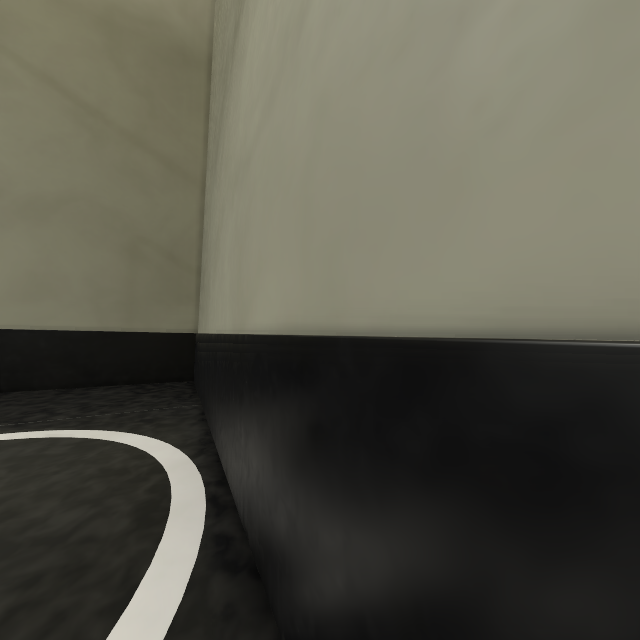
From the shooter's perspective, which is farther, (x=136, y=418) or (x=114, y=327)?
(x=114, y=327)

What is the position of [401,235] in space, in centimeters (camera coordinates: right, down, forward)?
(5.0, -5.2, 15.4)

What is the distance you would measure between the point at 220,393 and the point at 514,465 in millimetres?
659

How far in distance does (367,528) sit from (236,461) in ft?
1.23

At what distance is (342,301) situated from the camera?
0.677ft

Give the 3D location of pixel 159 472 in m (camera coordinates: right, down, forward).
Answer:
(-0.344, 0.327, 0.542)

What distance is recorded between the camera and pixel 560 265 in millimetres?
89

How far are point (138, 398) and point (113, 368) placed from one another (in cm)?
41.9

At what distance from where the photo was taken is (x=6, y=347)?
1205 millimetres

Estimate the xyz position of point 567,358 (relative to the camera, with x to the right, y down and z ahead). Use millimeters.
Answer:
(76, 12, 77)

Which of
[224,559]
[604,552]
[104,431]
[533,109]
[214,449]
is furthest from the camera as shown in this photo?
[104,431]

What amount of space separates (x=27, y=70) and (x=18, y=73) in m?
0.04

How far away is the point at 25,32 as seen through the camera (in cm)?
129.3

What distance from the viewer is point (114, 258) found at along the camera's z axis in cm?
143.0

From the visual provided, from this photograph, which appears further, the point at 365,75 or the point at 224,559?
the point at 224,559

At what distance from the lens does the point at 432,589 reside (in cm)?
11.2

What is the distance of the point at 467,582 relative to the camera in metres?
0.10

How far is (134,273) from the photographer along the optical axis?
1.47m

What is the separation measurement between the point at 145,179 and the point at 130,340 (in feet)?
3.16

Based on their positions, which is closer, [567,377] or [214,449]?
[567,377]

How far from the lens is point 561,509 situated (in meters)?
0.08

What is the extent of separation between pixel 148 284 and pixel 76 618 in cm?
154.7

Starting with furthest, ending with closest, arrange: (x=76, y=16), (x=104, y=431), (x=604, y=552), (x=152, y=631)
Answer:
(x=76, y=16)
(x=104, y=431)
(x=152, y=631)
(x=604, y=552)
